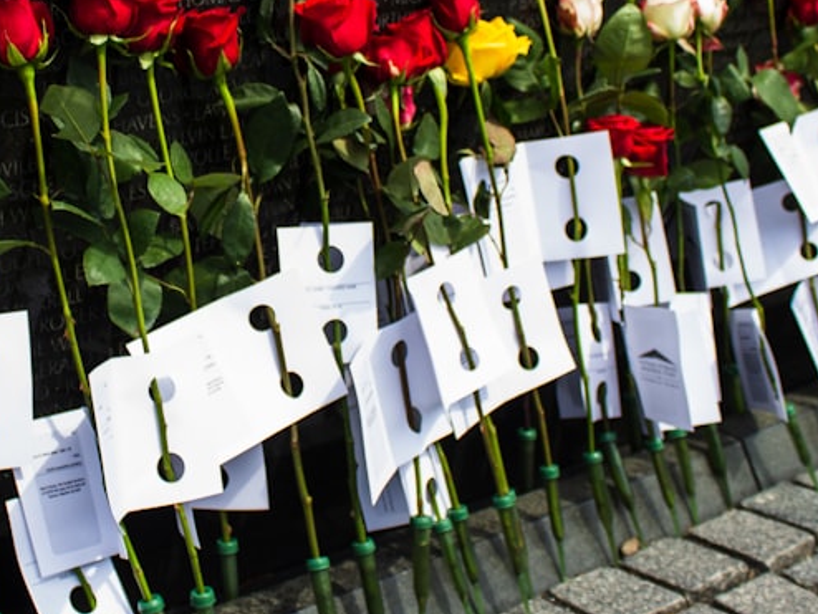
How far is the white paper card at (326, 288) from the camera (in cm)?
278.7
